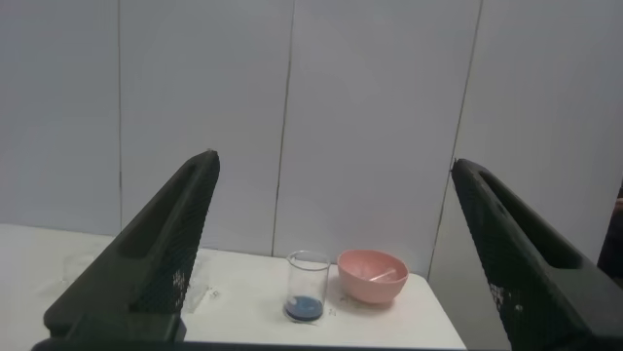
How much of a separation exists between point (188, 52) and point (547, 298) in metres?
0.80

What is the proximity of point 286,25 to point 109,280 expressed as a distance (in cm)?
72.4

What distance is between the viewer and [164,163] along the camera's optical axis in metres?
0.78

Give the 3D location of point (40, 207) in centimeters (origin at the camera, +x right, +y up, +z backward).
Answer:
(-70.9, -7.4, -82.4)

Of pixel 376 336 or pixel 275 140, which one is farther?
pixel 275 140

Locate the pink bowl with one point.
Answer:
(372, 276)

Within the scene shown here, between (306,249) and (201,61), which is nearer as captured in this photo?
(201,61)

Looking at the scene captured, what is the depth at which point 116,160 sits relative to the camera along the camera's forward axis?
0.79 meters

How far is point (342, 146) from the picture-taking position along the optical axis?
74.5 centimetres

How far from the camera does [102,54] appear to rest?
2.404 feet

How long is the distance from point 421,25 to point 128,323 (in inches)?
30.28

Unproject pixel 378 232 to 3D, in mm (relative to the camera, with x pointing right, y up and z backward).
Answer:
(171, -132, -784)

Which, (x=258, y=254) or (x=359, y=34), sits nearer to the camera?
(x=359, y=34)

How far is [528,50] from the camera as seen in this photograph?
676 millimetres

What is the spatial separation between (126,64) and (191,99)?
17.2 cm

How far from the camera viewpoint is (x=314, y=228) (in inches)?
31.14

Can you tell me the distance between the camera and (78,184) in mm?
806

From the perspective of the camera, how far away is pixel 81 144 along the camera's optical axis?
2.568ft
